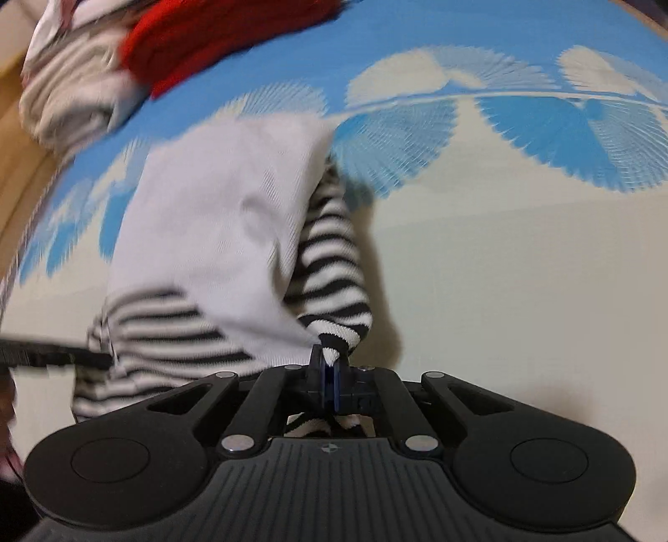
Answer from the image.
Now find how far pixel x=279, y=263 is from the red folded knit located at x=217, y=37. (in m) roughly 0.733m
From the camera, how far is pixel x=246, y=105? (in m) The camera is 0.429m from pixel x=246, y=105.
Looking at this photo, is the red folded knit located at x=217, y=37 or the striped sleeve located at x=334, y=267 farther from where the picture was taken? the red folded knit
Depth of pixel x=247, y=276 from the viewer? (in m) Around 0.173m.
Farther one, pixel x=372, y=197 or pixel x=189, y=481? That's pixel x=372, y=197.
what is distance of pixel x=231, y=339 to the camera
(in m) It's about 0.173m away.
